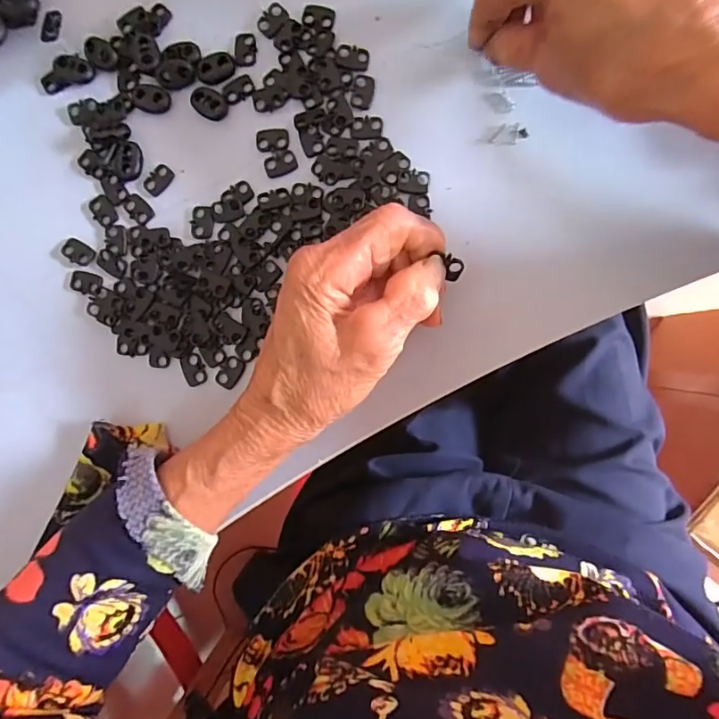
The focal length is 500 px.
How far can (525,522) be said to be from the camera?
0.369 metres

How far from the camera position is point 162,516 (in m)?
0.236

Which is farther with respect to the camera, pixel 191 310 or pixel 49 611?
pixel 191 310

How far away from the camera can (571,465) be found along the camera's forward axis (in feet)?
1.287

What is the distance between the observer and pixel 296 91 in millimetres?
280

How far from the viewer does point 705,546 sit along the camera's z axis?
491 millimetres

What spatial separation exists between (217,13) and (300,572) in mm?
361

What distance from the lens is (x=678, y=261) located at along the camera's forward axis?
25.5 cm

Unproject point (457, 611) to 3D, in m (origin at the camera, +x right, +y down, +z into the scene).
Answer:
(0.060, 0.155, 0.310)

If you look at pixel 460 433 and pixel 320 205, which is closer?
pixel 320 205

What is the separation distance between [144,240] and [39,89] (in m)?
0.113

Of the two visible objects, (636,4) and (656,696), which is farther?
(656,696)

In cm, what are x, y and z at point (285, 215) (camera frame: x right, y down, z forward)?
(-4.2, -8.1, 28.3)

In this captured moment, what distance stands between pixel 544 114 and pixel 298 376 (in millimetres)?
191

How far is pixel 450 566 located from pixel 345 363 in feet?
0.570

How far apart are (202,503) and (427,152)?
8.56 inches

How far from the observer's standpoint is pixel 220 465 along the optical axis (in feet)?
0.774

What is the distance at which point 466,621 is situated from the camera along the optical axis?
305 mm

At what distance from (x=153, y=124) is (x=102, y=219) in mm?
62

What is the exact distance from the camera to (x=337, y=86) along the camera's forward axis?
11.03 inches

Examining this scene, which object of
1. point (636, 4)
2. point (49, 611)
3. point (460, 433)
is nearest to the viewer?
point (636, 4)

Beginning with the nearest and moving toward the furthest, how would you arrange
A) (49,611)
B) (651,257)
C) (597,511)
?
(49,611) < (651,257) < (597,511)

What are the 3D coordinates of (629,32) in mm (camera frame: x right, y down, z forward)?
(96, -116, 179)
